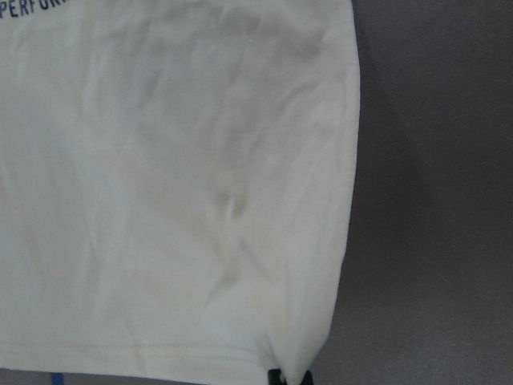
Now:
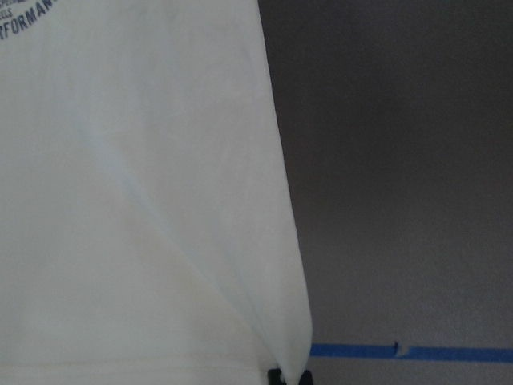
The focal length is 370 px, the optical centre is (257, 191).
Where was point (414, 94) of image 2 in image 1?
out of view
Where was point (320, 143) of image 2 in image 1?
[409, 203]
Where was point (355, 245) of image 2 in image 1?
[443, 329]
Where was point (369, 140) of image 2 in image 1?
[472, 204]
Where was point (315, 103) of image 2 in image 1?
[407, 155]
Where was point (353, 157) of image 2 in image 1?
[451, 223]
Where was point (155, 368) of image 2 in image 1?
out of view
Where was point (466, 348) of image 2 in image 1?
out of view
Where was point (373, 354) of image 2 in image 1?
out of view
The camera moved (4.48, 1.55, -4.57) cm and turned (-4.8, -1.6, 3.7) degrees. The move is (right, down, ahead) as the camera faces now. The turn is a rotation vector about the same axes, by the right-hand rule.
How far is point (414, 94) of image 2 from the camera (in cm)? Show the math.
Same point in image 1: out of view, so can't triangulate
Depth by eye ≈ 21.9 cm
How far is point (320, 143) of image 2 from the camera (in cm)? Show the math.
Same point in image 1: (409, 203)
Lens distortion: small
With the camera's turn undone = (409, 203) rotated by (4.8, 1.6, -3.7) degrees = (421, 162)
Shift in x = 421 − 320 = 101 px
Pixels from centre = 421 − 257 = 164 px
Depth = (focal length × move right − pixels from centre × move ahead) ÷ shift = (370 × 4.48 − 164 × (-4.57)) ÷ 101 = (1657.6 − (-749.48)) ÷ 101 = 2407.08 ÷ 101 = 23.8 cm
